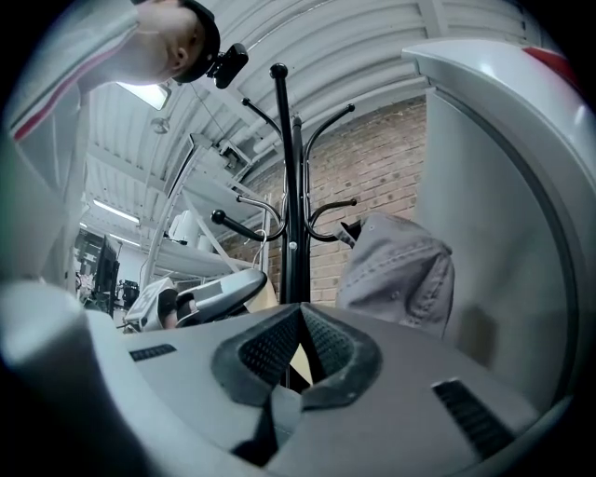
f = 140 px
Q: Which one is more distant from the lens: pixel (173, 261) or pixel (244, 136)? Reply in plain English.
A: Of pixel (173, 261) and pixel (244, 136), the one with the larger depth is pixel (244, 136).
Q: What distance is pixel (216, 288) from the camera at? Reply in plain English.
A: The z-distance from the camera to pixel (216, 288) is 11.8 centimetres.
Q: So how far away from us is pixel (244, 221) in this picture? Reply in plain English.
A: Looking through the camera, pixel (244, 221) is about 116.0 centimetres away.
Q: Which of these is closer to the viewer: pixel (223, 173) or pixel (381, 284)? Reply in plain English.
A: For pixel (223, 173) versus pixel (381, 284), closer to the camera is pixel (381, 284).
